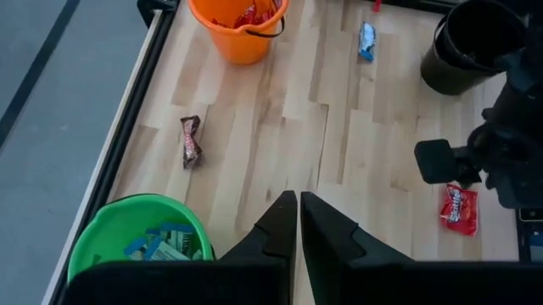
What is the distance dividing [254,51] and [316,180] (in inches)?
10.38

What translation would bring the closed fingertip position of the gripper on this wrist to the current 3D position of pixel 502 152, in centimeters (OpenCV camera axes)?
(24.1, -2.2, 18.9)

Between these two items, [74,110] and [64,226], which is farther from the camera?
[74,110]

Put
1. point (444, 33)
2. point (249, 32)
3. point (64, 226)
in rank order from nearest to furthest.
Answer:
point (249, 32), point (444, 33), point (64, 226)

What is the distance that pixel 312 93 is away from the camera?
54.8 cm

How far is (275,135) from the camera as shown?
521 millimetres

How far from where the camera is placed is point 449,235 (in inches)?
18.70

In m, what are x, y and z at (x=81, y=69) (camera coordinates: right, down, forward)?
(-1.052, -0.470, 1.483)

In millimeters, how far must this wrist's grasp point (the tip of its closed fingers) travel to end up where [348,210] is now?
401

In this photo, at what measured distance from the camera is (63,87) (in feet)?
4.753

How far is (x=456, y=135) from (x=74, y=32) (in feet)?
6.335

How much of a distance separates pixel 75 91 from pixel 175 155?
4.332ft

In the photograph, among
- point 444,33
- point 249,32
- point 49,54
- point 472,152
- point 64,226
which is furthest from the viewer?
point 49,54

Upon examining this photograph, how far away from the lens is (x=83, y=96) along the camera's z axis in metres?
1.433

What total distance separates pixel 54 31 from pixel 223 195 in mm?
1760

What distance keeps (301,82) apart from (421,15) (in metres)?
0.328

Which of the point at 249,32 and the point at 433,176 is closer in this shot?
the point at 433,176

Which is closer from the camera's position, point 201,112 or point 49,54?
point 201,112

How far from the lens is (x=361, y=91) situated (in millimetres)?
553

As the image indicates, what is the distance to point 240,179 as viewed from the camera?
1.622 ft

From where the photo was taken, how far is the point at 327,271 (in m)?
0.071

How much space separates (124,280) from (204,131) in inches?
19.67

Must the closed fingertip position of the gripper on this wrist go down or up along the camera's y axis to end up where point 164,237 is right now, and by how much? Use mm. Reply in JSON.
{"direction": "down", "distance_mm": 110}

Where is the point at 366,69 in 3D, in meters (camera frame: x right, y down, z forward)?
(0.191, -0.177, 0.567)

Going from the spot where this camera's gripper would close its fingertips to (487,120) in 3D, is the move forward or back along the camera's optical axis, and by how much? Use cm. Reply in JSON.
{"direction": "forward", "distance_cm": 20.6}

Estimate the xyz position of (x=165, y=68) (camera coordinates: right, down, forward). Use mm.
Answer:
(-219, -176, 553)

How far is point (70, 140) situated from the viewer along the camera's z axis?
1.360 meters
